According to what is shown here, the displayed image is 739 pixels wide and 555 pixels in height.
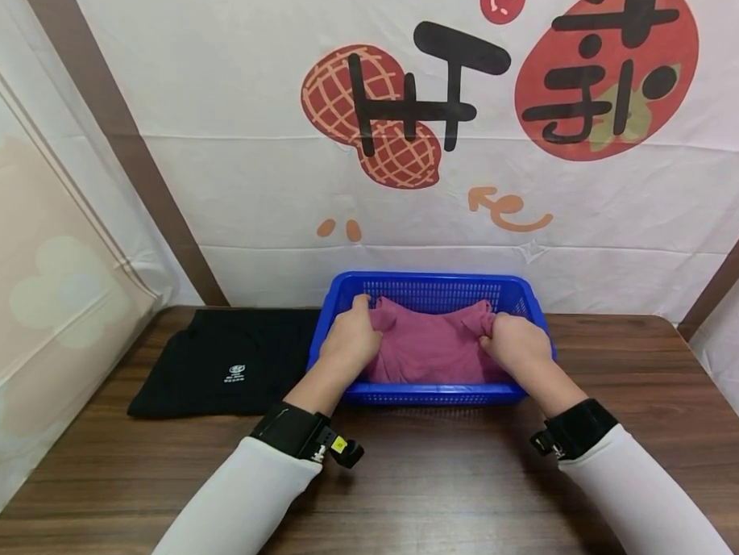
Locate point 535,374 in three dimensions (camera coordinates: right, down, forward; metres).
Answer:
(0.202, 0.133, 0.448)

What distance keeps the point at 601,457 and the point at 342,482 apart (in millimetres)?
321

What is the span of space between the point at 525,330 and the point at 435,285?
22.6cm

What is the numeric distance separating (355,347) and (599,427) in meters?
0.30

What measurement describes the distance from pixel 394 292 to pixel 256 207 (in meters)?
0.27

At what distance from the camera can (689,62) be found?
17.07 inches

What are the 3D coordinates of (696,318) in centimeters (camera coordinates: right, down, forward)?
(68.7, 9.7, 71.3)

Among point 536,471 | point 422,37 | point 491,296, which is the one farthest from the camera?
point 491,296

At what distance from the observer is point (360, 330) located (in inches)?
20.41

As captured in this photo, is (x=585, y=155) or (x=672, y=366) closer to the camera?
(x=585, y=155)

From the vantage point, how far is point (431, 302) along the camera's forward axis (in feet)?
2.36

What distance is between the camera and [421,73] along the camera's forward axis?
1.554 ft

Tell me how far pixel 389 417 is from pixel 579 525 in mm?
292

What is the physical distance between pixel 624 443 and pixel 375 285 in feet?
1.48

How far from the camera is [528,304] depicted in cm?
62.5

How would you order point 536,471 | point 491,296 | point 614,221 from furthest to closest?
point 491,296, point 614,221, point 536,471

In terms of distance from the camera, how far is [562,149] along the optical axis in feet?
1.71

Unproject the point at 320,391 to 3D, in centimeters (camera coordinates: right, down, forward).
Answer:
(-5.4, 14.5, 45.8)

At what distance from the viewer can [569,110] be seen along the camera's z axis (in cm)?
48.5

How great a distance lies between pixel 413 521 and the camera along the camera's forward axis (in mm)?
467

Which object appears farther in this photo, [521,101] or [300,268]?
[300,268]

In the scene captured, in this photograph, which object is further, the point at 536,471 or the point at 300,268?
the point at 300,268

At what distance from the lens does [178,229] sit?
0.66 metres
